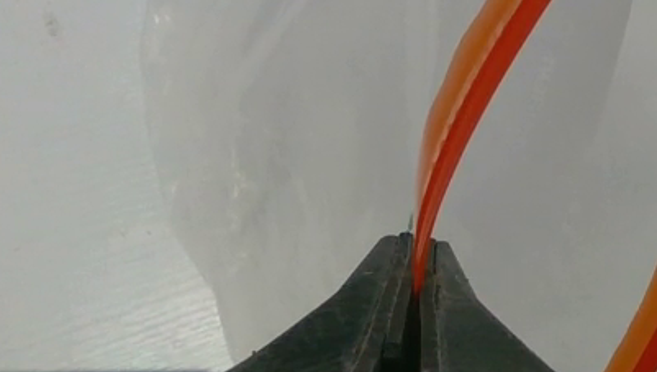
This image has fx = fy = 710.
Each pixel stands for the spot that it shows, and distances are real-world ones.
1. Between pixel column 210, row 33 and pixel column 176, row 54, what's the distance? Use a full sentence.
distance from pixel column 210, row 33 to pixel column 176, row 54 is roughly 0.020 metres
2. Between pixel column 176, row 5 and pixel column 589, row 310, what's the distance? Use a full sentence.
distance from pixel column 176, row 5 to pixel column 589, row 310 is roughly 0.262 metres
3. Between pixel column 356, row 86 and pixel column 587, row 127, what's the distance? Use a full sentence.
distance from pixel column 356, row 86 to pixel column 587, row 127 is roughly 0.123 metres
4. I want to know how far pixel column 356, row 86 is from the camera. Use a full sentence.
Pixel column 356, row 86 lies at roughly 0.369 metres from the camera.
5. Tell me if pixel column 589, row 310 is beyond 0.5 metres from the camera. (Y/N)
N
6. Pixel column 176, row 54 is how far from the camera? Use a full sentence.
From where the picture was taken, pixel column 176, row 54 is about 0.377 metres away.
